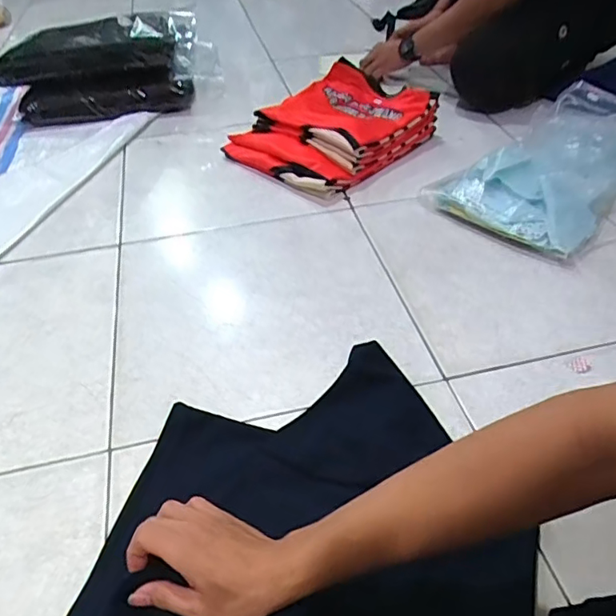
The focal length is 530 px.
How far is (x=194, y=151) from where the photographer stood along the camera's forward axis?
3.447ft

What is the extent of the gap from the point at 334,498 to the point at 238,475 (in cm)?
10.3

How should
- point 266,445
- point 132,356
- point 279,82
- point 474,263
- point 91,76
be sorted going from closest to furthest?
1. point 266,445
2. point 132,356
3. point 474,263
4. point 91,76
5. point 279,82

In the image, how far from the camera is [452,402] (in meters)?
0.611

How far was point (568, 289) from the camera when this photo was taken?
73.1cm

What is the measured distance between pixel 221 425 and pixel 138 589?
0.187 meters

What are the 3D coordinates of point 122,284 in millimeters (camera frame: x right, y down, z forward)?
(-275, -35, 781)

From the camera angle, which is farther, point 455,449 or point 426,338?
point 426,338

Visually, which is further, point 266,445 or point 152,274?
point 152,274

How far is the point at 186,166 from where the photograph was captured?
1.011 m

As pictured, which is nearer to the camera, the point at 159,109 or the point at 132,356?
the point at 132,356

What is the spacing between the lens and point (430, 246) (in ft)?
2.675

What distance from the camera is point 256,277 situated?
2.581 feet

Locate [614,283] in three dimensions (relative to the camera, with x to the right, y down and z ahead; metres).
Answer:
(0.431, -0.034, 0.742)

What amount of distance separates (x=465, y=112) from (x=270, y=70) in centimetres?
61.1

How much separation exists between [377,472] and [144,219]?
0.606 meters

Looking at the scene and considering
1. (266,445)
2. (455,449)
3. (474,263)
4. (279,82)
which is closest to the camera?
(455,449)

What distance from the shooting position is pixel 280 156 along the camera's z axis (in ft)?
3.122

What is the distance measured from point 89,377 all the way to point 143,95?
0.731 meters

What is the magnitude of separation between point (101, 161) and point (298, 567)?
0.863 meters

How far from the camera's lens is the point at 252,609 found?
1.366 feet

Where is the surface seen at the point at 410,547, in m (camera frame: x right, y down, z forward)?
(0.078, 0.183, 0.402)

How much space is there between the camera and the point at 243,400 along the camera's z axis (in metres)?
0.624
